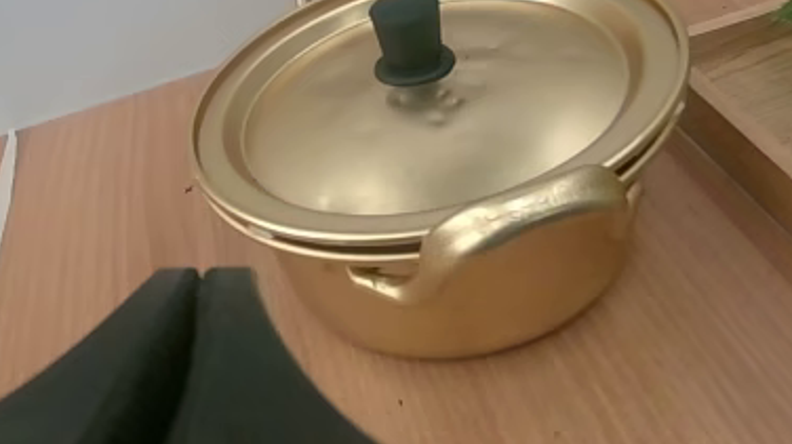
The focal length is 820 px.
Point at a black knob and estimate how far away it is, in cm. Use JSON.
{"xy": [409, 38], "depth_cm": 26.7}
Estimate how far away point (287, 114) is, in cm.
29.3
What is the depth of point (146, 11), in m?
0.476
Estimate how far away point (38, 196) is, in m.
0.434
